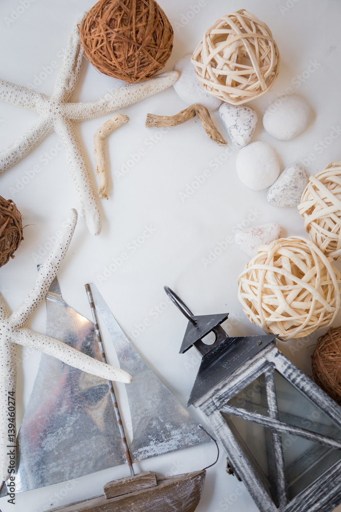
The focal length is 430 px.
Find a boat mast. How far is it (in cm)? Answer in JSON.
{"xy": [110, 382], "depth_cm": 30.4}
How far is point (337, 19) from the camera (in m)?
0.32
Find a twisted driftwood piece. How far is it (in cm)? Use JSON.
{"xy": [100, 149], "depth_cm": 31.3}
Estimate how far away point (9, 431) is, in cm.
29.3
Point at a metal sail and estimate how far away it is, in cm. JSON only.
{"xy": [66, 410], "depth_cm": 30.1}
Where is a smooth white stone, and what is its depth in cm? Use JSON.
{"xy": [192, 86], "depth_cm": 31.2}
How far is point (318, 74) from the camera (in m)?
0.32
